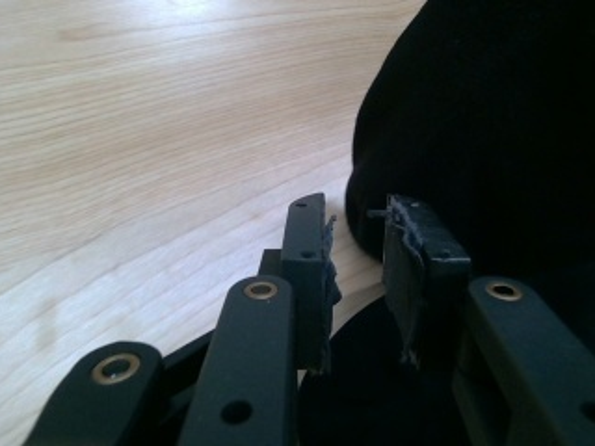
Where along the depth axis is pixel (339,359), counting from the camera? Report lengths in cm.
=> 14.0
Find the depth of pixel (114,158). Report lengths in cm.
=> 15.9
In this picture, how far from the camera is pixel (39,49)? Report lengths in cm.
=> 17.2
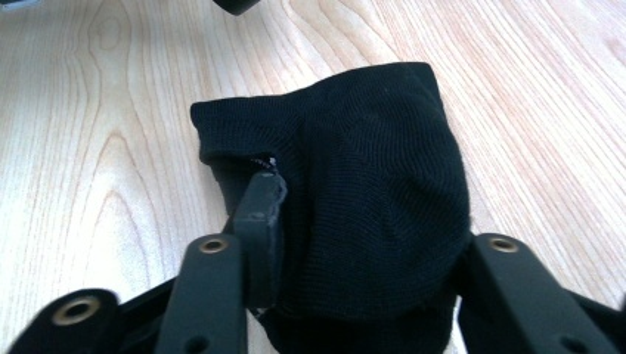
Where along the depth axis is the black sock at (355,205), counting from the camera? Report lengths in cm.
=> 7.3
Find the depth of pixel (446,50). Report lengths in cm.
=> 14.7
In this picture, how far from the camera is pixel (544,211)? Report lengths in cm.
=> 11.1
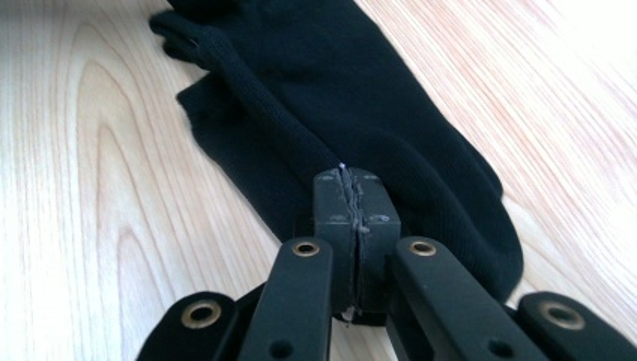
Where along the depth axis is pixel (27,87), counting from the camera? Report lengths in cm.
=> 14.4
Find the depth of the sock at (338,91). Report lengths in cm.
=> 12.4
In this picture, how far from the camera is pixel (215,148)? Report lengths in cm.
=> 12.3
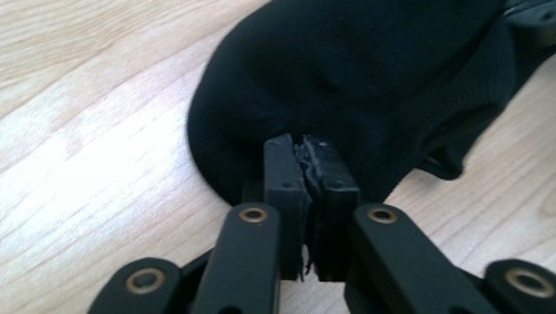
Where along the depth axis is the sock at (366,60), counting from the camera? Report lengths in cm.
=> 11.3
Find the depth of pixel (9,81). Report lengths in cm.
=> 10.3
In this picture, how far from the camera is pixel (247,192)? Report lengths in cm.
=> 9.0
